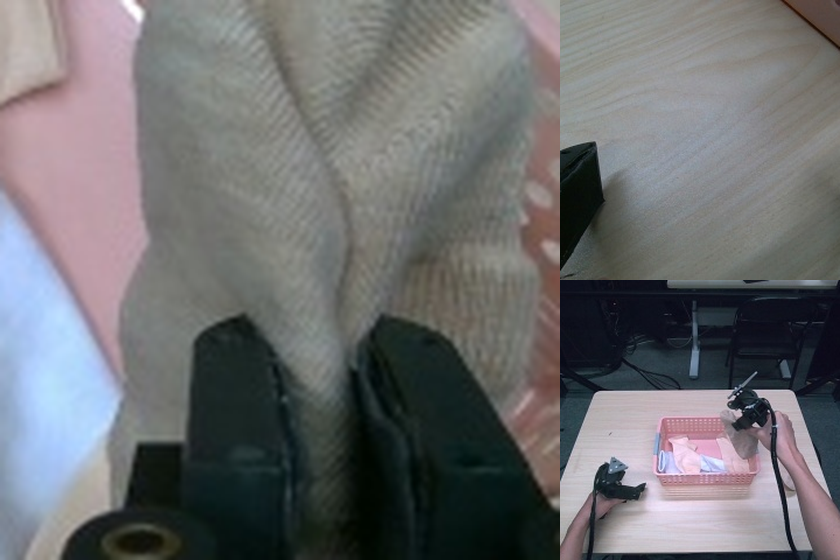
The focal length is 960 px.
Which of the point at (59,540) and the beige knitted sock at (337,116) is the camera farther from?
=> The point at (59,540) is farther.
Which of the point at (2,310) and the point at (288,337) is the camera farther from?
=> The point at (2,310) is farther.
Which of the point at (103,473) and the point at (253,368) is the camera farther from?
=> The point at (103,473) is farther.
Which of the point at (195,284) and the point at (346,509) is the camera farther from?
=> The point at (195,284) is farther.
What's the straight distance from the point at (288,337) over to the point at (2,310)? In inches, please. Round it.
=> 7 inches or so.
